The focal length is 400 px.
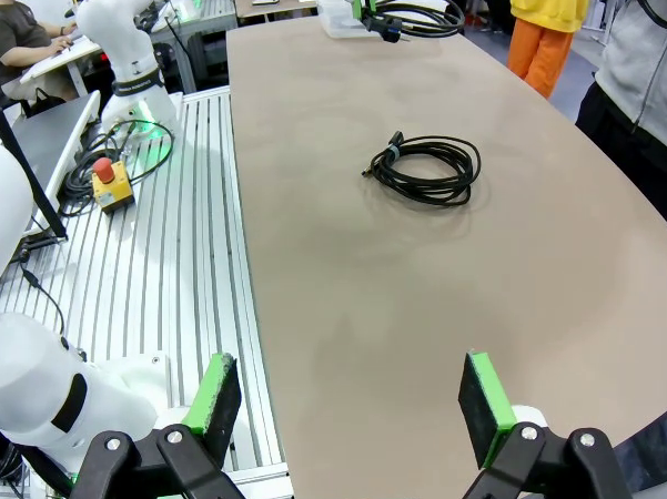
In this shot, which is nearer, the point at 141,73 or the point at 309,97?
the point at 309,97

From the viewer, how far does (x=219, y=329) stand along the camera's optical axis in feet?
1.806

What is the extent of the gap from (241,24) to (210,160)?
4.521 feet

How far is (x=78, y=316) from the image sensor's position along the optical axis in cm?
57.5

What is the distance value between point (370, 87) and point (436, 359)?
53.9cm

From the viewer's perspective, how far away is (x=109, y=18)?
674 millimetres

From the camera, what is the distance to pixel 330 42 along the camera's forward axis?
88.1 centimetres

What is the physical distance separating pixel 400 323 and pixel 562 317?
0.176 m

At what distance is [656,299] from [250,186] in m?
0.547

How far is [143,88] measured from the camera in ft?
2.758

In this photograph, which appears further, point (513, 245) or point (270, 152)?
point (270, 152)

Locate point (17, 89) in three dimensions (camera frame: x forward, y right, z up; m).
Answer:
(1.663, -1.824, 0.951)

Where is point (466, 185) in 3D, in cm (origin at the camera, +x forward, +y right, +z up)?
(46.8, 16.2, 7.9)

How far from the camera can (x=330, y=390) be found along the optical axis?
0.339 m

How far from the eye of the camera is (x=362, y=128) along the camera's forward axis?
61.2 cm

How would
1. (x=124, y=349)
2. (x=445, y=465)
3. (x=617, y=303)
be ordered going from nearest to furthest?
(x=445, y=465) → (x=617, y=303) → (x=124, y=349)

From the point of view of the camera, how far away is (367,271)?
0.425m

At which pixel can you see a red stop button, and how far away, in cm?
(107,171), 68.3 cm
